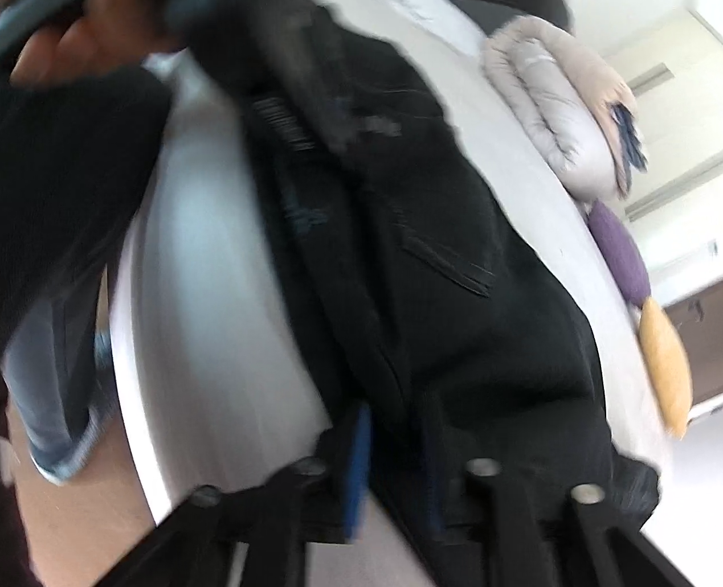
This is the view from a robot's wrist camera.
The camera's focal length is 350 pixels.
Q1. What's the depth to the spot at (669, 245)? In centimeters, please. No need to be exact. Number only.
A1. 177

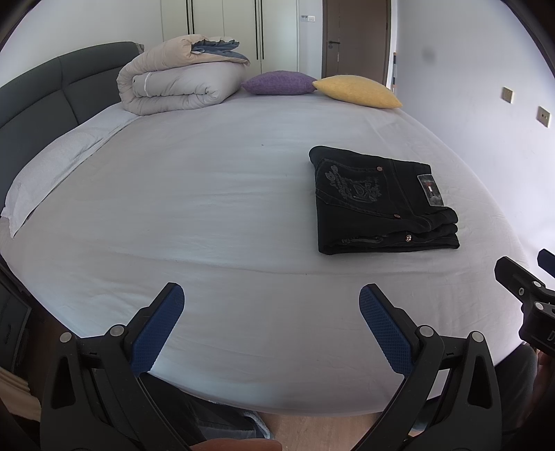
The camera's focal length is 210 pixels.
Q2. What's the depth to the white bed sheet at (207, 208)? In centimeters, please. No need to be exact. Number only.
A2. 33

